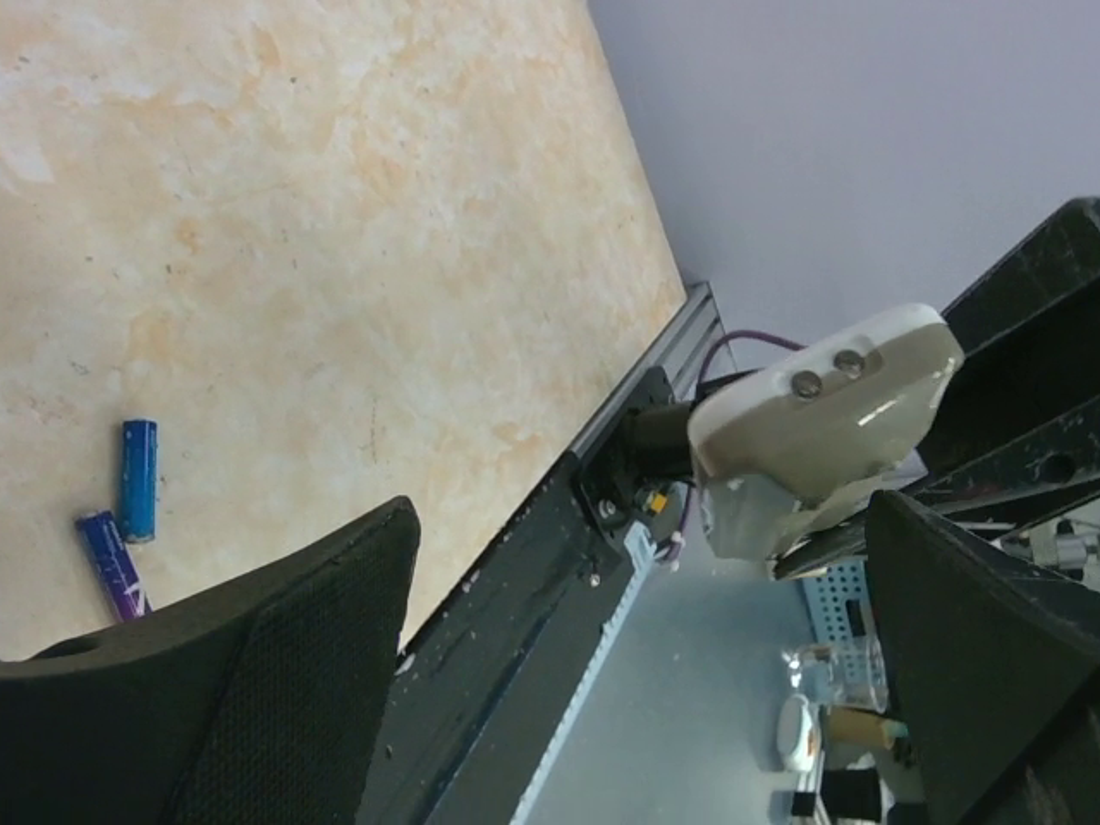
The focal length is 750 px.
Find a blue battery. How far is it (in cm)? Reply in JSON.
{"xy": [140, 430], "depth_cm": 25.9}
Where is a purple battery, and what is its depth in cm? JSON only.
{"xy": [95, 525], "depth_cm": 24.1}
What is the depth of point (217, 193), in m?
0.31
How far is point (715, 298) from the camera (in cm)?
86.3
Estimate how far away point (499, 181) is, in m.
0.51
